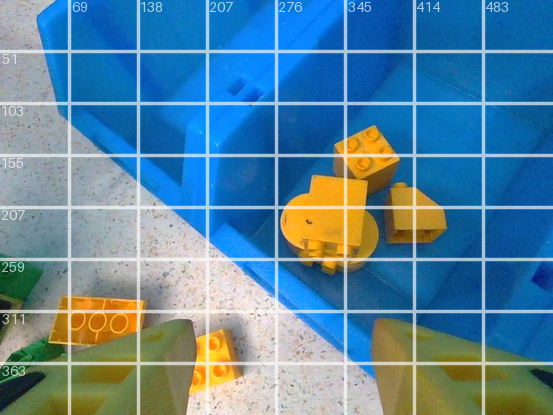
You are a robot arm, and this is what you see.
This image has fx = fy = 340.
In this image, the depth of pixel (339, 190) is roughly 19.1 cm.
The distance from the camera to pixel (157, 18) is 25.9 cm.
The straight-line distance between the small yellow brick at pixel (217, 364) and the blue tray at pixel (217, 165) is 12.5 cm.
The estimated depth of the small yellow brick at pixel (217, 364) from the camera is 20.9 cm.
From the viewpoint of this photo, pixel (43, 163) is 31.2 cm away.
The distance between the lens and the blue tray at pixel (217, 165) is 16.6 cm.
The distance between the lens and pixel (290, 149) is 22.0 cm.
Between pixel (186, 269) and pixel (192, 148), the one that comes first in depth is pixel (192, 148).
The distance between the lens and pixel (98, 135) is 24.5 cm.
